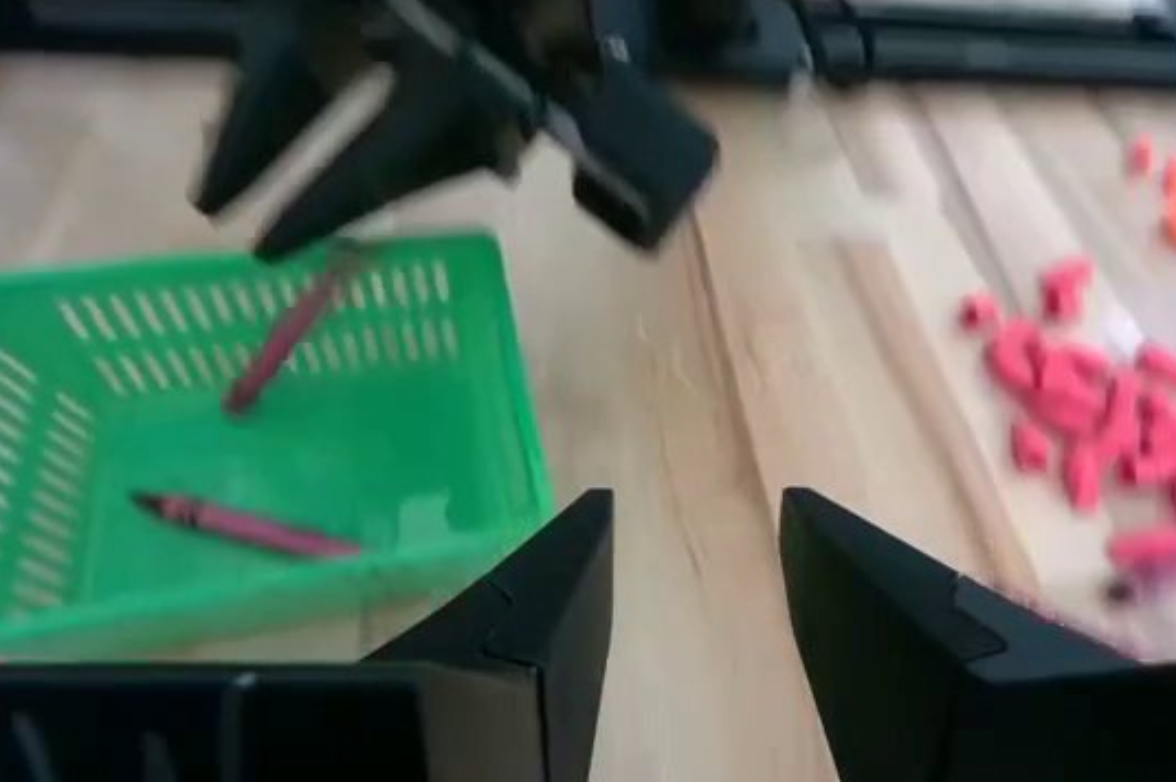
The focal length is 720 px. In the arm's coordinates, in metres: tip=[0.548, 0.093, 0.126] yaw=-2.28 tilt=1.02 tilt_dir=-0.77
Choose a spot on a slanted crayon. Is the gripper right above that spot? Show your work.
Slanted crayon: at (291, 324)
Spot straight below the gripper: (631, 717)
Offset right in the image ≈ -0.121 m
Offset up in the image ≈ 0.111 m
Image right, in the arm's axes = (cos(yaw), sin(yaw)) = (cos(-2.28), sin(-2.28)) = (-0.651, -0.759)
Image up, in the arm's axes = (-sin(yaw), cos(yaw)) = (0.759, -0.651)
Move = offset right × image right + offset up × image up = -0.121 × (-0.651, -0.759) + 0.111 × (0.759, -0.651) = (0.163, 0.020) m
New position = tip + move = (0.548, 0.093) + (0.163, 0.020) = (0.711, 0.113) m
Length of the move = √(0.163² + 0.020²) = 0.164 m
Lined up (within 0.02 m)? 0.164 ≥ 0.02, so no
